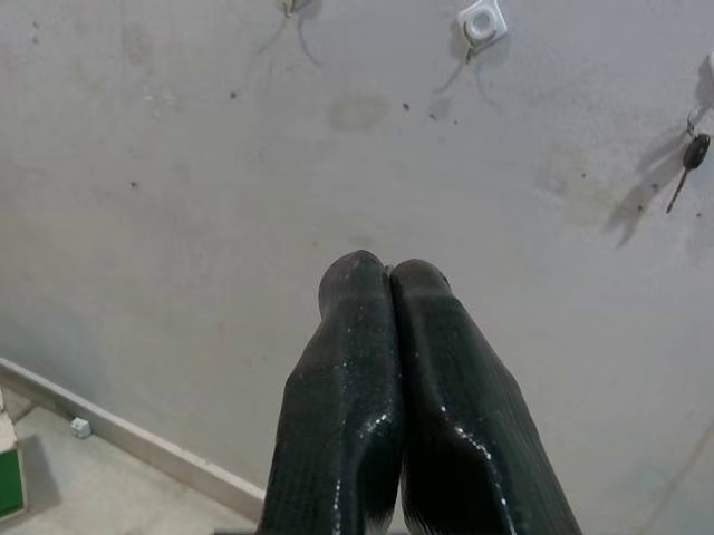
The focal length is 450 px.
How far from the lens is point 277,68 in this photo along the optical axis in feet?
1.896

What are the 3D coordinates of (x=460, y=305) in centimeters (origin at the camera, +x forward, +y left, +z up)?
(7.6, -1.8, -0.8)

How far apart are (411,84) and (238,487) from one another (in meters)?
0.800

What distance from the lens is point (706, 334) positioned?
502 millimetres

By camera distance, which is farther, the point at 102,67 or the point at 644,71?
the point at 102,67

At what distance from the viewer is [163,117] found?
673mm

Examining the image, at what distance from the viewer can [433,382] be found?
61 millimetres

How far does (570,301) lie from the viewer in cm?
54.4

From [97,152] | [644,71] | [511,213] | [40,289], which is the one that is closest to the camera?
[644,71]

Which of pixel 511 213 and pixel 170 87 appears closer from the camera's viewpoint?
pixel 511 213

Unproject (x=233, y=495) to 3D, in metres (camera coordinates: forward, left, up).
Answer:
(0.903, 0.236, -0.466)

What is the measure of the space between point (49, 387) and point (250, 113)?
0.823m

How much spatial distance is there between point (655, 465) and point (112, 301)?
0.897m

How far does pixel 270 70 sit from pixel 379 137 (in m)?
0.167

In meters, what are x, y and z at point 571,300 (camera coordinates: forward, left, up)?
(0.543, -0.263, -0.047)

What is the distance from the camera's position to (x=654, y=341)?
1.721ft

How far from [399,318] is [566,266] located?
1.700 feet

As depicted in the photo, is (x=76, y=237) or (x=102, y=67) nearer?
(x=102, y=67)

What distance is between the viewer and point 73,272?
864mm

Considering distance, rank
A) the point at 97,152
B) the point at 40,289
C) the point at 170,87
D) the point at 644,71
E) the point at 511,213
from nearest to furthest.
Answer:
the point at 644,71, the point at 511,213, the point at 170,87, the point at 97,152, the point at 40,289

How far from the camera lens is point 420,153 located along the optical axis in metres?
0.549

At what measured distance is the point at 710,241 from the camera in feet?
1.549

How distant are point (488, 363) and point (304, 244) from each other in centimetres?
59.5
